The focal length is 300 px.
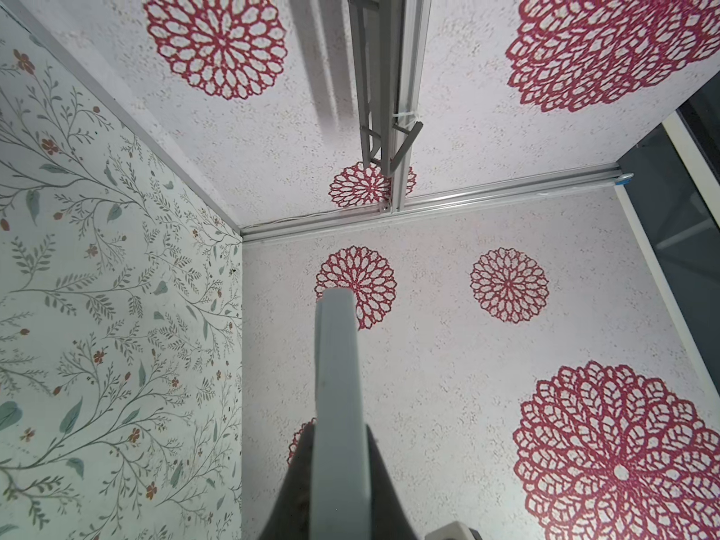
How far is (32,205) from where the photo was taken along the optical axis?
26.6 centimetres

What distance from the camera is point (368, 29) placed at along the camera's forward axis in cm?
30.3

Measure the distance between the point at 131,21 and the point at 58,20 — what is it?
7.0 centimetres

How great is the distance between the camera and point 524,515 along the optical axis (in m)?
0.615

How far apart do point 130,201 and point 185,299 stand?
16.1 centimetres

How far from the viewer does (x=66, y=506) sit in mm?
266

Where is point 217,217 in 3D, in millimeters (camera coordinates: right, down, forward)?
(-309, -106, 631)

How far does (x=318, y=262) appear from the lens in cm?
79.6

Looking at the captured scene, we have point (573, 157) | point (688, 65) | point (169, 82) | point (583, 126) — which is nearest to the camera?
point (169, 82)

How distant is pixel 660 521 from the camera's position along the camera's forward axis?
0.602 m

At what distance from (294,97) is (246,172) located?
8.04 inches

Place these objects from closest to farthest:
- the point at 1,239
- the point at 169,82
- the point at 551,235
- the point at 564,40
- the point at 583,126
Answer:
the point at 1,239 < the point at 169,82 < the point at 564,40 < the point at 583,126 < the point at 551,235

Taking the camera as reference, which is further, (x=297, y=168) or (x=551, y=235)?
(x=551, y=235)

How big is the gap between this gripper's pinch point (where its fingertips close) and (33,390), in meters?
0.328

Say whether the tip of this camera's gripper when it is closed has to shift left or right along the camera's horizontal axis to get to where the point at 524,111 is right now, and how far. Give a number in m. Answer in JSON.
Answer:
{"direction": "right", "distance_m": 0.301}

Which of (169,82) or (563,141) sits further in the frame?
(563,141)

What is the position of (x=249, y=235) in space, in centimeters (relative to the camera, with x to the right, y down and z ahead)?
(-30.5, -8.9, 80.6)

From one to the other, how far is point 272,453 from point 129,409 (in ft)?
1.329

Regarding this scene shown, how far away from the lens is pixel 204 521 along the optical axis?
18.34 inches

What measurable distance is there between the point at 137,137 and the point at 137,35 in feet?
0.400

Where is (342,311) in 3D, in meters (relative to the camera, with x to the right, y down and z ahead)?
(-0.006, 0.011, 0.088)

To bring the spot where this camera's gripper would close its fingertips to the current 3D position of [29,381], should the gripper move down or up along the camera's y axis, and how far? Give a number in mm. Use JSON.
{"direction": "down", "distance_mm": 42}

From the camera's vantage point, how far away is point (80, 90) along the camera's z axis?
0.333m

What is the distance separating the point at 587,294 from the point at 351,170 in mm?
597

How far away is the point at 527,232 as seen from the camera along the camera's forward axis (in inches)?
30.52

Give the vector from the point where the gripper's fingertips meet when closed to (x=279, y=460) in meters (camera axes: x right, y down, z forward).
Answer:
(-0.175, 0.349, 0.574)

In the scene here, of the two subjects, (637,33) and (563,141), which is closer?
(637,33)
